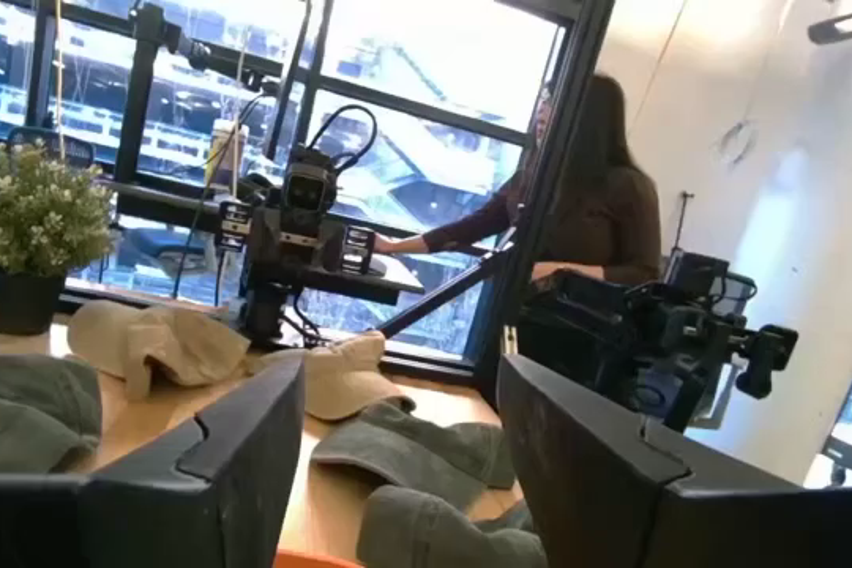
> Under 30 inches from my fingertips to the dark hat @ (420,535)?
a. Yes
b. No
a.
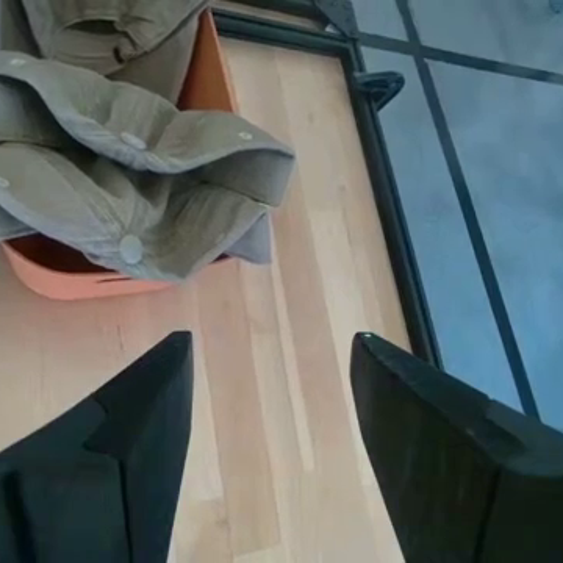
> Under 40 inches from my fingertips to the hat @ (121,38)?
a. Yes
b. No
a.
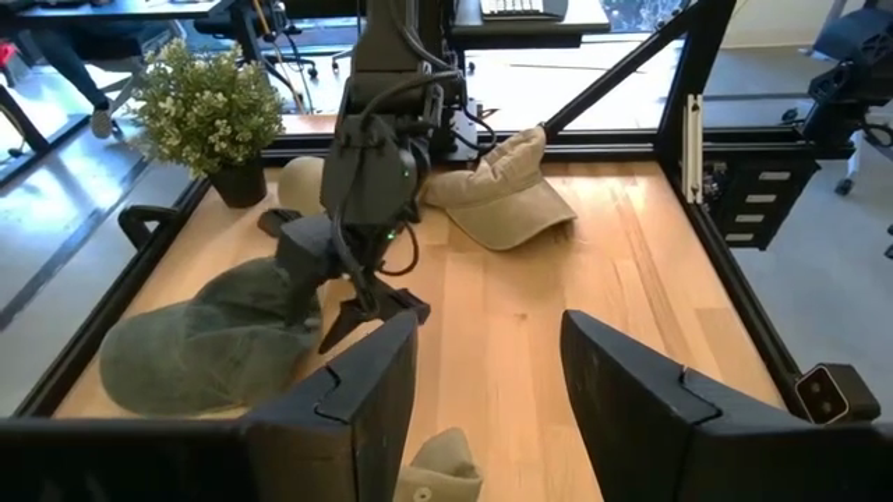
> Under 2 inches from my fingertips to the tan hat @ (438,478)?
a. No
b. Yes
a.
